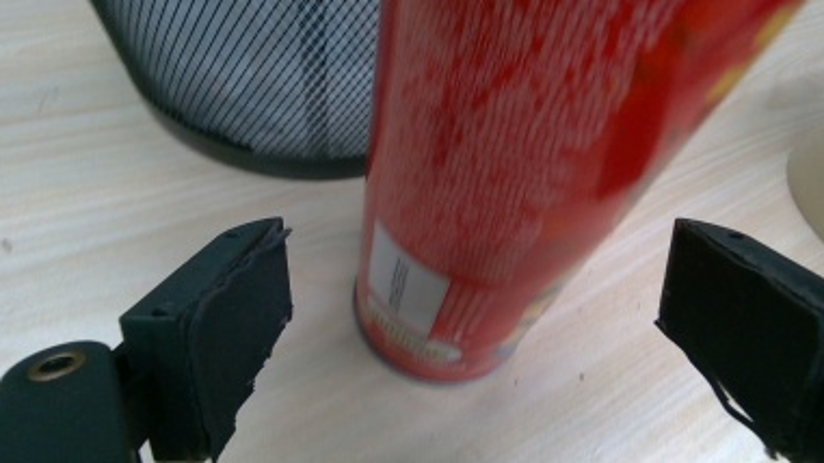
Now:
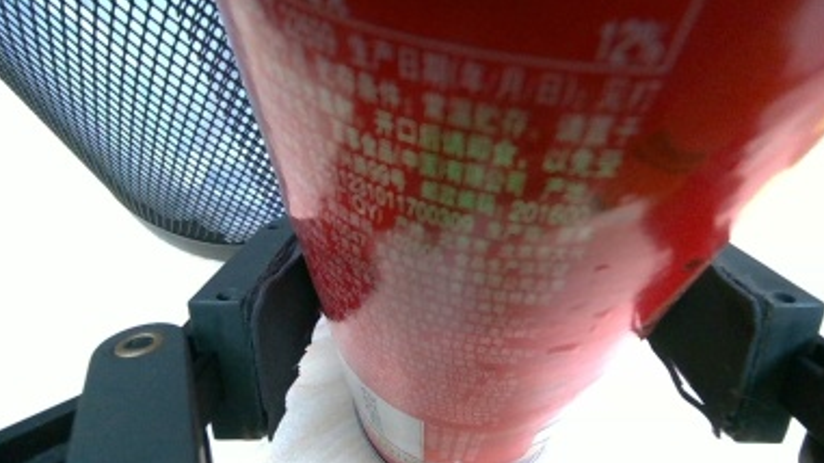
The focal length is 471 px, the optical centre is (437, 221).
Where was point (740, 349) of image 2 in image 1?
on the gripper
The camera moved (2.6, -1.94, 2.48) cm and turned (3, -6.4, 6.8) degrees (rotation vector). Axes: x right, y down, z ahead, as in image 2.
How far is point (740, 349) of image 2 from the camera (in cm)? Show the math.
Same point in image 1: it moves with the camera, so can't triangulate
Depth by eye: about 7.3 cm
